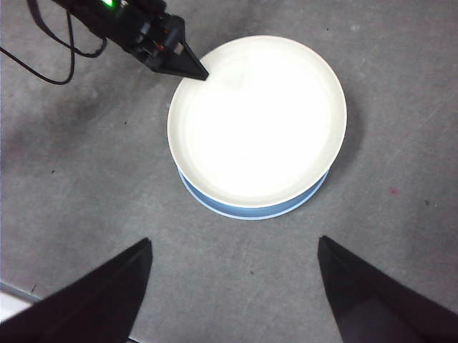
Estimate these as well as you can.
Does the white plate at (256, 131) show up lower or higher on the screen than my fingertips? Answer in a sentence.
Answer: The white plate at (256, 131) is higher in the frame.
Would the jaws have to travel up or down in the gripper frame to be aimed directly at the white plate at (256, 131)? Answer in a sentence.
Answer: It's down.
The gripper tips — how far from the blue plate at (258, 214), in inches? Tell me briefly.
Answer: About 10.2 inches straight-line.
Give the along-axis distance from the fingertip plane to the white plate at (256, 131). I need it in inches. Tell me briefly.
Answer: 11.1 inches ahead.
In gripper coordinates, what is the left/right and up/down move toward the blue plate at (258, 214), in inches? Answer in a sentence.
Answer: You'd move 1.1 inches right and 4.4 inches down.
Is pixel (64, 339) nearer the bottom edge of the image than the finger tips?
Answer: Yes.
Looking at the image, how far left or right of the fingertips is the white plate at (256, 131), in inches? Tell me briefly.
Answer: Just about 1.0 inches right.
